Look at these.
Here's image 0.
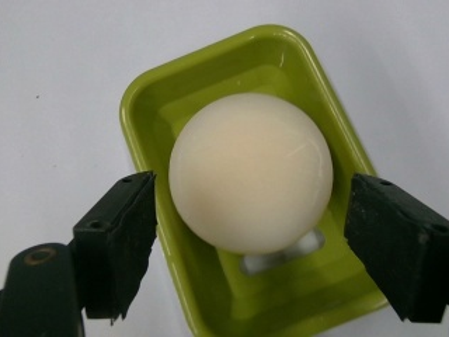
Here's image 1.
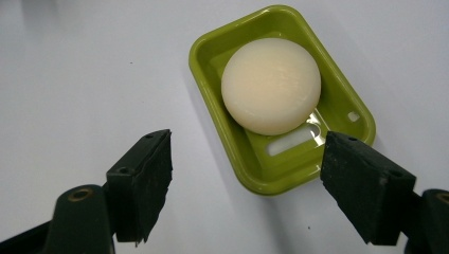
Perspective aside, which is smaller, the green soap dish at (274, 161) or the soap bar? soap bar
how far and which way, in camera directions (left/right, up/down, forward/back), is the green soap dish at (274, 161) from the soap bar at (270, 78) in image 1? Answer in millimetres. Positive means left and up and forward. (-8, -55, 25)
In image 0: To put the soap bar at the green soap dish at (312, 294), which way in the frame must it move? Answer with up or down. down
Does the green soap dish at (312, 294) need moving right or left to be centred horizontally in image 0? left
